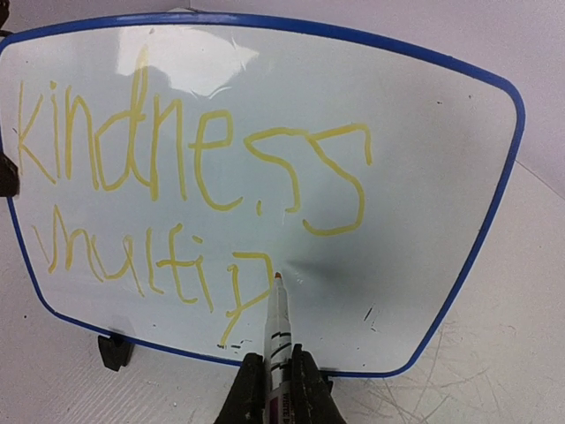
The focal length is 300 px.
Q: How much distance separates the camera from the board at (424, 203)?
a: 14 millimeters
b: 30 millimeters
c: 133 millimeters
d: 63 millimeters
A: c
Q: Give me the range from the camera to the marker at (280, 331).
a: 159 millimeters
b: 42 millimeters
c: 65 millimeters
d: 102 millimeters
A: d
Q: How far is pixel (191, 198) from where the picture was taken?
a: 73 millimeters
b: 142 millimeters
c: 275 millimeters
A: b
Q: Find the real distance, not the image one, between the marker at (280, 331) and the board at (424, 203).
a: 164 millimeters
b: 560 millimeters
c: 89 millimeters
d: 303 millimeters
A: c
